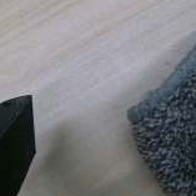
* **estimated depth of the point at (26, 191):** 10.9 cm.
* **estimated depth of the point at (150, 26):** 12.0 cm.
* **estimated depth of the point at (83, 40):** 12.2 cm.
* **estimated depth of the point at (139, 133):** 9.3 cm.
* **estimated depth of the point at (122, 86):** 11.5 cm.
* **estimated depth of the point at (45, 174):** 11.0 cm.
